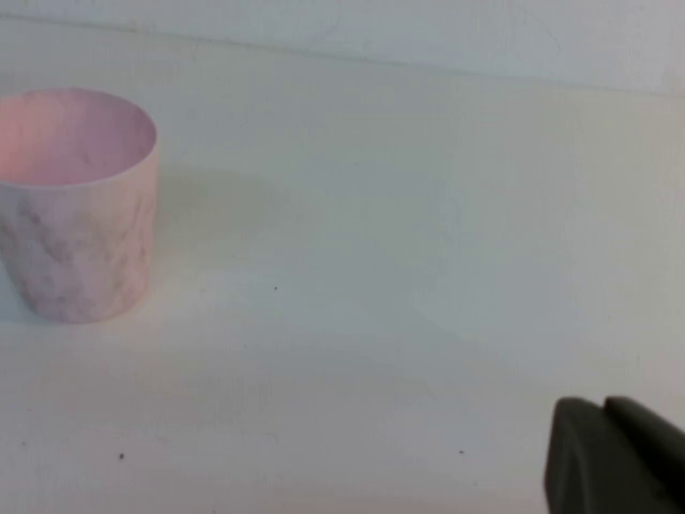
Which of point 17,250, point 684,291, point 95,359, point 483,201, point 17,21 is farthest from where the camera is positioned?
point 17,21

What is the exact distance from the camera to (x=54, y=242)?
257 millimetres

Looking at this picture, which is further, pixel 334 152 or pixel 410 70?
pixel 410 70

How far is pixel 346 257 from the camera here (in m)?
0.366

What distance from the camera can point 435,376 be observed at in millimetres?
309

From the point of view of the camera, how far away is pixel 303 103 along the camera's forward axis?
19.56 inches

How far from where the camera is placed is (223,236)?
0.366 meters

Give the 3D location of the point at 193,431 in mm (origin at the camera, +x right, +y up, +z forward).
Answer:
(-60, -65, 268)

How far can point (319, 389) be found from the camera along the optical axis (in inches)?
11.57

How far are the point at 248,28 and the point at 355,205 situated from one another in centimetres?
23.6

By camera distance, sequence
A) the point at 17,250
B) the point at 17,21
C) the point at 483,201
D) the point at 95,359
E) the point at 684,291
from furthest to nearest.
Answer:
the point at 17,21
the point at 483,201
the point at 684,291
the point at 95,359
the point at 17,250

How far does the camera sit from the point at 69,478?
24.6 centimetres

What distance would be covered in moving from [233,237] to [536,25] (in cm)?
35.6

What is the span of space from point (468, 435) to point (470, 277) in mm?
108

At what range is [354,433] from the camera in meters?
0.279

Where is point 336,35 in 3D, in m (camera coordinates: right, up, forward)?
(0.000, 0.206, 0.558)

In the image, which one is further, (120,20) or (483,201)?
(120,20)

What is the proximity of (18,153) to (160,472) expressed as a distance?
149 mm

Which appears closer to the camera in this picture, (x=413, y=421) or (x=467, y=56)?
(x=413, y=421)

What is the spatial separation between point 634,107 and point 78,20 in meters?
0.483

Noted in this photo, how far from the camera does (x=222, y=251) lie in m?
0.355

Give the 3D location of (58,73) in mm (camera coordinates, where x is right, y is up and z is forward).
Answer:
(-205, 148, 478)

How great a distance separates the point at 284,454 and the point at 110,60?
37.3 centimetres
